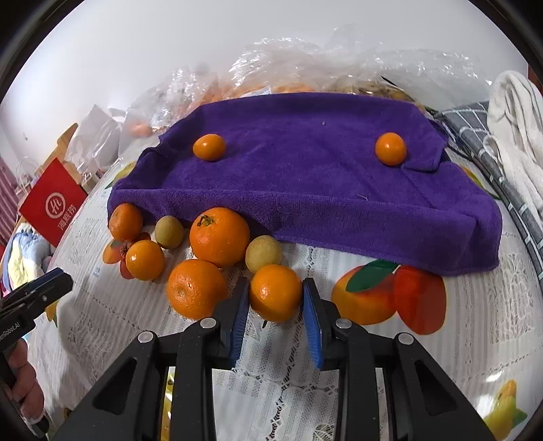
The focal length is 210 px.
the spot at pixel (416, 212) camera range ... 10.3cm
Euclidean distance the spot at pixel (351, 253) to the spot at pixel (375, 377) ... 9.6cm
the spot at pixel (294, 264) depth estimate ... 14.0cm
lens-to-spot at pixel (247, 241) distance ... 13.7cm
depth reading for the spot at pixel (312, 334) ... 8.0cm
measured depth of the spot at pixel (351, 253) ... 13.6cm
the spot at pixel (375, 377) z-depth ... 4.7cm
